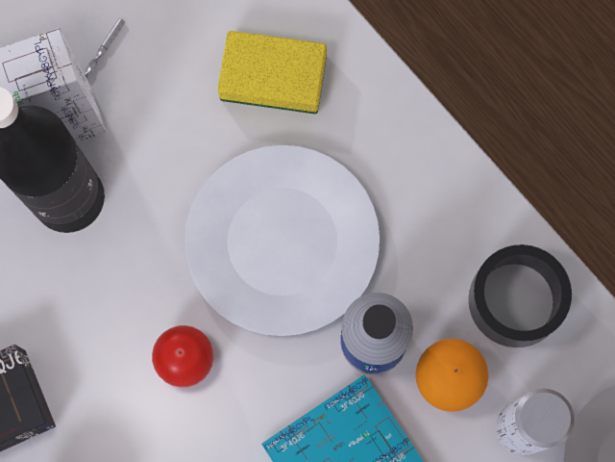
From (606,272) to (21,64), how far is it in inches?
43.15

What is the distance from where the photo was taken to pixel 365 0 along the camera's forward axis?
2056mm

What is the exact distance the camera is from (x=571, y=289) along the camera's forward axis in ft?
4.029

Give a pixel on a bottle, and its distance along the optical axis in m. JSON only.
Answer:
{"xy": [47, 167], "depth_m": 1.106}

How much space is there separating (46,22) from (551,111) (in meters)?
0.945

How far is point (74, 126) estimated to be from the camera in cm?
127.1

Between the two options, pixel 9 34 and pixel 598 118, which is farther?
pixel 598 118

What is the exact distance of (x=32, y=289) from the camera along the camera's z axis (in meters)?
1.283

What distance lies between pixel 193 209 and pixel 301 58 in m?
0.193

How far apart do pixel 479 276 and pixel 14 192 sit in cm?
45.5

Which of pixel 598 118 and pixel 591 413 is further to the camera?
pixel 598 118

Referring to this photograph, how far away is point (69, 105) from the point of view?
121.3 centimetres

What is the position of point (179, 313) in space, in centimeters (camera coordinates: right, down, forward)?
(-13.1, 8.4, 127.6)

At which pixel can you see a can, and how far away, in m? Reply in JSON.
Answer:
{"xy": [535, 422], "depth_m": 1.114}

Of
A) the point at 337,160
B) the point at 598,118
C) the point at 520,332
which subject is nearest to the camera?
the point at 520,332

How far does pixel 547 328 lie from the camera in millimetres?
1219

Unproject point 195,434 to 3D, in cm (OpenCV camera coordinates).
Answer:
(-11.2, 20.3, 124.8)

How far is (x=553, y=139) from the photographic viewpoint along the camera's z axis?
199.9cm

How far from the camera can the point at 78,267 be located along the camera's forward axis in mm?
1288
